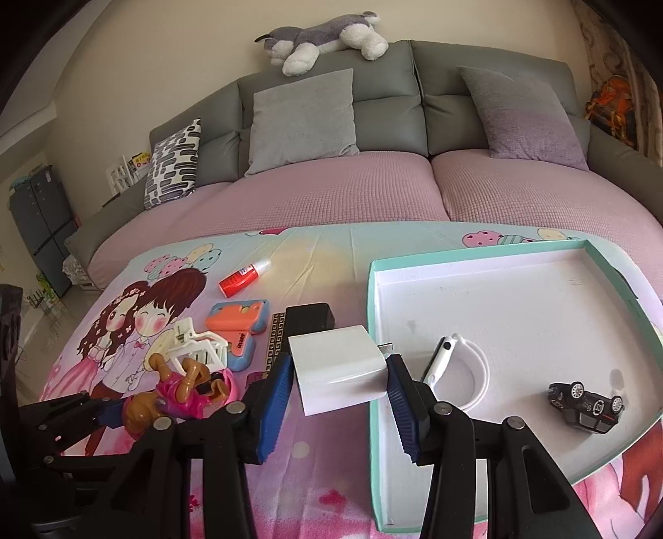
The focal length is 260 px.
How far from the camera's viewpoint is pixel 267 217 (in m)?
0.492

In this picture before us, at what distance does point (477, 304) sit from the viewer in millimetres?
216

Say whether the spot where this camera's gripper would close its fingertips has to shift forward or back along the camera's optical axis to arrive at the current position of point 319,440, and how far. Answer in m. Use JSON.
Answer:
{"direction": "forward", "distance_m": 0.035}

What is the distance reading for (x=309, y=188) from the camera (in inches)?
21.52

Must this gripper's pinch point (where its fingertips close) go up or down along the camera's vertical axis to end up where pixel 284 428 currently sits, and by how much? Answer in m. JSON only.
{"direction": "down", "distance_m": 0.069}

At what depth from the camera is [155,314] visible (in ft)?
1.023

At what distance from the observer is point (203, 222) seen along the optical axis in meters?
0.582

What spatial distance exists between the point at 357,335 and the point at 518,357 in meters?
0.146

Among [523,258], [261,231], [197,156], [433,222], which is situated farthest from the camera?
[197,156]

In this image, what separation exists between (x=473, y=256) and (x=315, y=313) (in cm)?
17.0

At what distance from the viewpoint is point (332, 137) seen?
0.702 metres

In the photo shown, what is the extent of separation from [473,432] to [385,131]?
920 millimetres

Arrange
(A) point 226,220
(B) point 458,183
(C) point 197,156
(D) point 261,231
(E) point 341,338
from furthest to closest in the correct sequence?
1. (C) point 197,156
2. (A) point 226,220
3. (B) point 458,183
4. (D) point 261,231
5. (E) point 341,338

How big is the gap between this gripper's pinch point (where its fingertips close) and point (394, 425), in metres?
0.075

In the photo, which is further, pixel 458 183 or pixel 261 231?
pixel 458 183

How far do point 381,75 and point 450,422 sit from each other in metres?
1.072

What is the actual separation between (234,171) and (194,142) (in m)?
0.260

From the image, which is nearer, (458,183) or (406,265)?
(406,265)

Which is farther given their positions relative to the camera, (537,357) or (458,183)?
(458,183)

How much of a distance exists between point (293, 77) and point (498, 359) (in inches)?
43.52

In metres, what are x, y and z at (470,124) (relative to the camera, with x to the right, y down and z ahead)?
(0.451, -0.568, 0.631)

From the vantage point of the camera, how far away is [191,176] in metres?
0.932

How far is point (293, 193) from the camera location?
54.9 cm

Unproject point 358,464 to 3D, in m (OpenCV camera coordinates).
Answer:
(0.015, 0.116, 0.145)

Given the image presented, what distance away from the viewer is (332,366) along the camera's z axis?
11.2 cm

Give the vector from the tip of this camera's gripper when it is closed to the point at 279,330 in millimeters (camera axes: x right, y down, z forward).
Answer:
(-53, -2, 98)

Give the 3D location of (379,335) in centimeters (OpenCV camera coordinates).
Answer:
(3.8, 3.7, 21.9)
